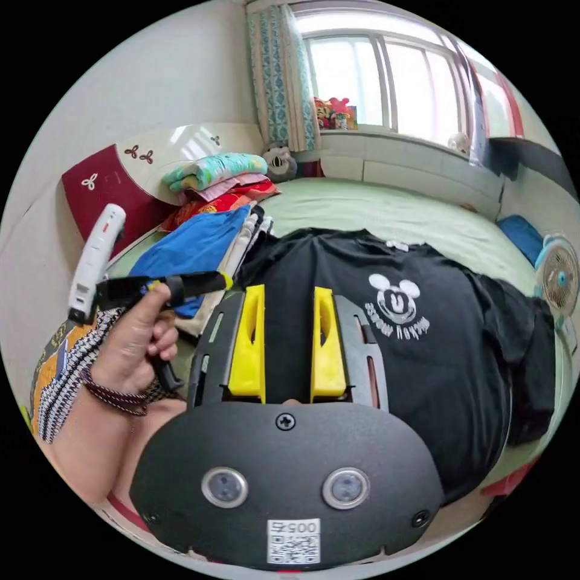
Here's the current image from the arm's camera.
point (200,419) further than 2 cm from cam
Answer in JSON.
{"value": true}
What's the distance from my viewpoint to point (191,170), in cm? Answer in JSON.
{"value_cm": 51.7}
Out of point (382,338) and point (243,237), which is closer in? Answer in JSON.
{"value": "point (382,338)"}
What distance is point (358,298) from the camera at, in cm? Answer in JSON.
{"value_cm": 29.2}
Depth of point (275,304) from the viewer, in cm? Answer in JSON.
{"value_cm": 29.0}
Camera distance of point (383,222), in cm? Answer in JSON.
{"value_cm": 51.0}
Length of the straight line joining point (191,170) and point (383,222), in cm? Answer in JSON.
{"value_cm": 78.1}
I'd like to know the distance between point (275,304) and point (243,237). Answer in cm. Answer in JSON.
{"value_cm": 16.9}
